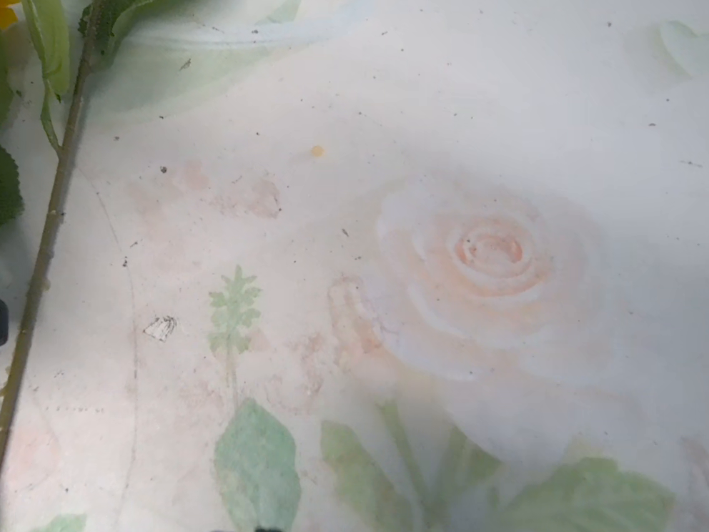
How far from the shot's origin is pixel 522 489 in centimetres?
18.7

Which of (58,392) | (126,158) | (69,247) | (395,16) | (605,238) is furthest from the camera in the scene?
(395,16)

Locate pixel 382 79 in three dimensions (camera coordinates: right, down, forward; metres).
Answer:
(0.011, -0.087, 0.256)

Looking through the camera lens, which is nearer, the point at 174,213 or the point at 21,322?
the point at 21,322

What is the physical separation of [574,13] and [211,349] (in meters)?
0.25

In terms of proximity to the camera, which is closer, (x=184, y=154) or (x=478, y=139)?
(x=184, y=154)

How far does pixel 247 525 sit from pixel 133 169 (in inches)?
5.94

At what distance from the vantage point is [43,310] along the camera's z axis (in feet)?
0.58

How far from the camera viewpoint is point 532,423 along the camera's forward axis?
19.7 cm

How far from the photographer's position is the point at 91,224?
0.641 feet

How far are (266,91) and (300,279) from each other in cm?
9.8

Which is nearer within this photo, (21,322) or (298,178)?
(21,322)

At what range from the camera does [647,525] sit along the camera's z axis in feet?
0.62

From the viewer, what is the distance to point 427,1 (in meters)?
0.28

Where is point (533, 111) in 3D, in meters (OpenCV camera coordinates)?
(0.080, -0.069, 0.261)

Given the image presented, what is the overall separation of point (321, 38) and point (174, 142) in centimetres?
9.7

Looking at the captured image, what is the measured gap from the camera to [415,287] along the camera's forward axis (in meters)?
0.21

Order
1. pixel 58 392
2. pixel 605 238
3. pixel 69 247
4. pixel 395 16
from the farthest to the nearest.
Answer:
pixel 395 16, pixel 605 238, pixel 69 247, pixel 58 392

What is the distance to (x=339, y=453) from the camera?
7.05 inches

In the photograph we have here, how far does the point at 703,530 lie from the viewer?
7.61 inches

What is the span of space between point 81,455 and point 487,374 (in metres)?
0.16

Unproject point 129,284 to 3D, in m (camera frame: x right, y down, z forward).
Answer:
(-0.095, 0.008, 0.188)

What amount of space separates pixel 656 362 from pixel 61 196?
0.25 meters
